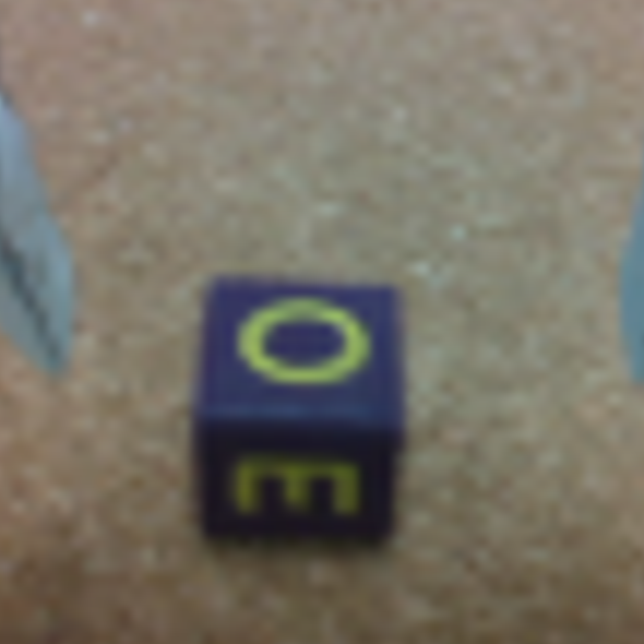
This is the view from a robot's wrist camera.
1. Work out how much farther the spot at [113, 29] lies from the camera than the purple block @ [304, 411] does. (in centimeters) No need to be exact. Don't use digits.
fourteen centimetres
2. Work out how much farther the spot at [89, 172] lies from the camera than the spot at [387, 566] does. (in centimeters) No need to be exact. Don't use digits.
seven centimetres
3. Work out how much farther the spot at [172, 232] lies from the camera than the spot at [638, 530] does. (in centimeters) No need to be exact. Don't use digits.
five centimetres
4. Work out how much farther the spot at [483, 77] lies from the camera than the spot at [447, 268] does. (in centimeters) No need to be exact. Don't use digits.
five centimetres
